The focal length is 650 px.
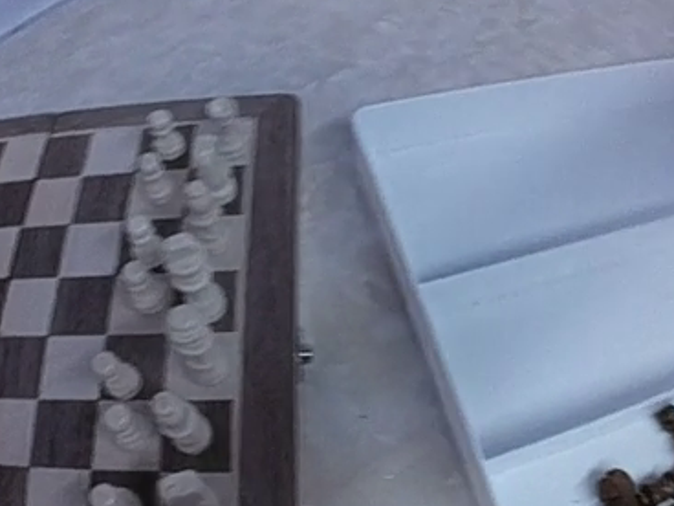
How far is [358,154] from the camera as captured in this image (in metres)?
0.35

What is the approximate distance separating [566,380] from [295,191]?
157 millimetres

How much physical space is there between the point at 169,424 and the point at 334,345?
0.288ft

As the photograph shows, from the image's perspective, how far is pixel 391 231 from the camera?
30.8cm

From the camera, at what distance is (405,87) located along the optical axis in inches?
15.16

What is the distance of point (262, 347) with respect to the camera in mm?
270

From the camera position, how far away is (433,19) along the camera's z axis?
0.42 m

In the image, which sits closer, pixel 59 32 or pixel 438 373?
pixel 438 373

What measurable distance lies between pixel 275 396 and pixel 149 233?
0.298 feet

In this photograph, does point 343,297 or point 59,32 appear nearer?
point 343,297

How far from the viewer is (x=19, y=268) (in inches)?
11.65

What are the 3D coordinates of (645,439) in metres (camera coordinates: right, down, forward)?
(0.140, 0.084, 0.262)

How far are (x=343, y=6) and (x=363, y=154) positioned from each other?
153 millimetres

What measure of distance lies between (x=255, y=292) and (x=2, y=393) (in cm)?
12.6

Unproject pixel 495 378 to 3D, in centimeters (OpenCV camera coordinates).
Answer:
(7.0, 5.6, 27.9)

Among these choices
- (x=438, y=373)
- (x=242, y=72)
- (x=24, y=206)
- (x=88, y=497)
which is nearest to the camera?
(x=88, y=497)

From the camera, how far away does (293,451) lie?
246mm

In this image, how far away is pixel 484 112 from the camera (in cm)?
35.5

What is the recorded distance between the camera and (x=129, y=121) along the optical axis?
345 mm

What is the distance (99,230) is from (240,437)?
0.423 ft

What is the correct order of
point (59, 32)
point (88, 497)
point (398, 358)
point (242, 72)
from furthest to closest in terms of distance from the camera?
point (59, 32)
point (242, 72)
point (398, 358)
point (88, 497)

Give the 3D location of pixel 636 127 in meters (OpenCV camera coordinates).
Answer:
(0.182, -0.078, 0.362)
